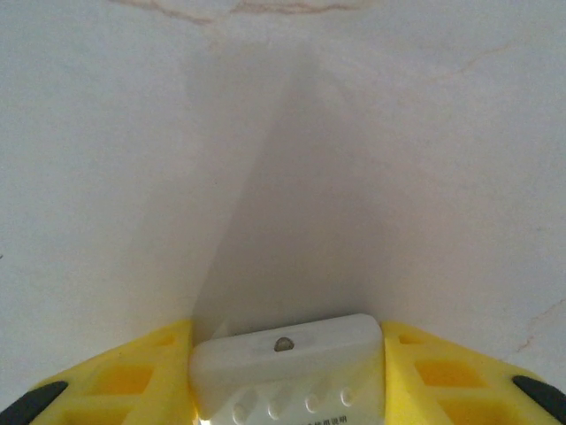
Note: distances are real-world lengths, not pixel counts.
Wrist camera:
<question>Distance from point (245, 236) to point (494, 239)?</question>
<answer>Close to 0.066 m.</answer>
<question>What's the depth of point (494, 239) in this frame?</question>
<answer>About 0.092 m from the camera.</answer>
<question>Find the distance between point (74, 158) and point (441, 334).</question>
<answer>They're about 0.107 m apart.</answer>
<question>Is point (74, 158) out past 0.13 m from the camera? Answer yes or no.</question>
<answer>No</answer>
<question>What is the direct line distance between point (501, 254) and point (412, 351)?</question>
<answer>Around 0.043 m, point to point.</answer>
